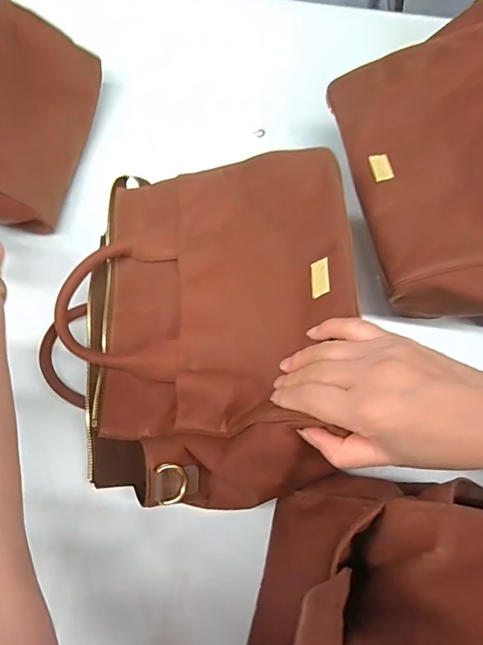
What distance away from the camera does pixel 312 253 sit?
34.0cm

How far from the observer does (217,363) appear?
348 millimetres

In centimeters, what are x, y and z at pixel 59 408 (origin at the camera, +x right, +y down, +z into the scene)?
(-15.9, 7.5, 37.6)

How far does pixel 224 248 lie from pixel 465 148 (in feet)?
0.732

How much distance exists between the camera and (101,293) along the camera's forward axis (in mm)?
395

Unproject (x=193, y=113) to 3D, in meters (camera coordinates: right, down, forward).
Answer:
(-0.063, -0.270, 0.579)

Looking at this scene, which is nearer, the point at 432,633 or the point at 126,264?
the point at 432,633

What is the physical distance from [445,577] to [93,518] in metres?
0.239

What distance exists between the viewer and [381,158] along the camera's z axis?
40.1cm

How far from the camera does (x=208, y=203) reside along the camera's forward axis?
0.377 meters

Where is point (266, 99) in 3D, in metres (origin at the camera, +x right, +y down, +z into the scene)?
(0.032, -0.300, 0.609)

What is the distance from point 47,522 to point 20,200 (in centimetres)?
28.4

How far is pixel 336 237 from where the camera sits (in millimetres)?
332

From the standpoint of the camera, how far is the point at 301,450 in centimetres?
29.4

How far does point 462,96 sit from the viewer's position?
40.3 centimetres

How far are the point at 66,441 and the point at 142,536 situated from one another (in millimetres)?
101

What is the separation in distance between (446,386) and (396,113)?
0.280 m

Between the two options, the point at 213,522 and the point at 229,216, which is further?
the point at 229,216

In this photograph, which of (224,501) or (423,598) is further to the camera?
(224,501)

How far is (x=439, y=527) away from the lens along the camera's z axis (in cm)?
21.7

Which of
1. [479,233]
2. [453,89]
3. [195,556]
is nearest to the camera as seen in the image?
[195,556]

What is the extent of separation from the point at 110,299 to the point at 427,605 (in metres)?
0.313

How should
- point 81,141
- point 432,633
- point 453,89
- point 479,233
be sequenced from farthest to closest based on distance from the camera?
point 81,141 > point 453,89 > point 479,233 > point 432,633
